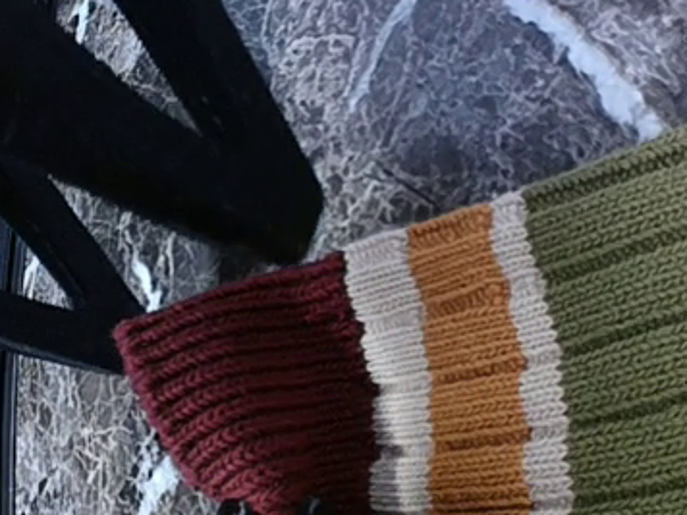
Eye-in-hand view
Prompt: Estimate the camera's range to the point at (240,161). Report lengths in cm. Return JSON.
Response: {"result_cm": 8.4}

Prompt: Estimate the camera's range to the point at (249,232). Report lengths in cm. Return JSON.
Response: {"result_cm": 8.4}

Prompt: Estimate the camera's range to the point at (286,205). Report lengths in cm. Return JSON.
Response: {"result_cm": 9.0}

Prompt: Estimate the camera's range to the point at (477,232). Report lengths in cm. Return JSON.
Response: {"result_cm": 9.6}

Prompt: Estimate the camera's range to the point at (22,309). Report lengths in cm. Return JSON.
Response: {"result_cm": 10.7}

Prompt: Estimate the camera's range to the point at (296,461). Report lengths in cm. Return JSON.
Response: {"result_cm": 9.6}

